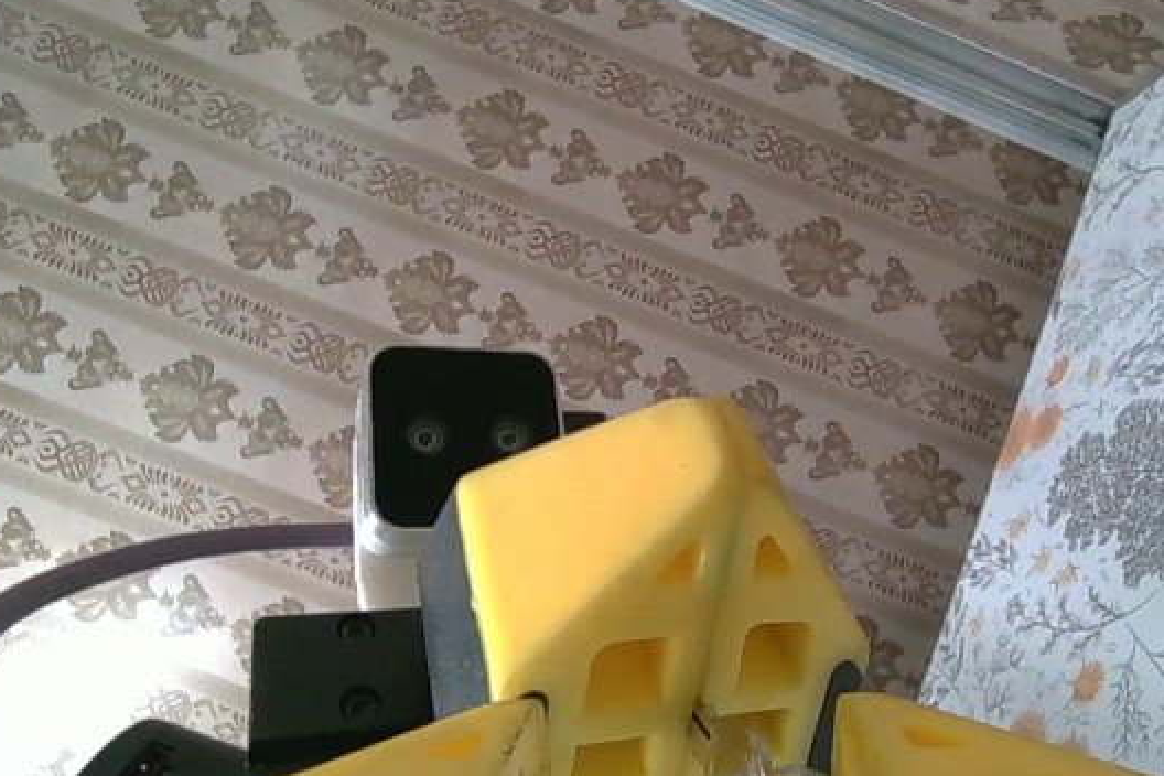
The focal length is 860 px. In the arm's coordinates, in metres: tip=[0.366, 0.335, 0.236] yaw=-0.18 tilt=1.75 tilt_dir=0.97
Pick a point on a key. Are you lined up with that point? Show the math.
Key: pixel (730, 768)
Spot straight below the gripper: (692, 735)
Error right in the picture ~ -0.006 m (measured in the arm's xy plane; from this camera angle, the point appears right of the landing spot)
Error up in the picture ~ 0.011 m (measured in the arm's xy plane; from this camera angle, the point appears below the landing spot)
Picture right, in the arm's axes = (cos(yaw), sin(yaw)) = (cos(-0.18), sin(-0.18)) = (0.984, -0.179)
Picture up, in the arm's axes = (-sin(yaw), cos(yaw)) = (0.179, 0.984)
Move = error right * picture right + error up * picture up = -0.006 * (0.984, -0.179) + 0.011 * (0.179, 0.984) = (-0.004, 0.012) m
Goal = tip + move = (0.366, 0.335) + (-0.004, 0.012) = (0.362, 0.347) m
Distance to move = sqrt((-0.004)**2 + 0.012**2) = 0.013 m
Lined up (within 0.02 m)? 0.013 < 0.02, so yes
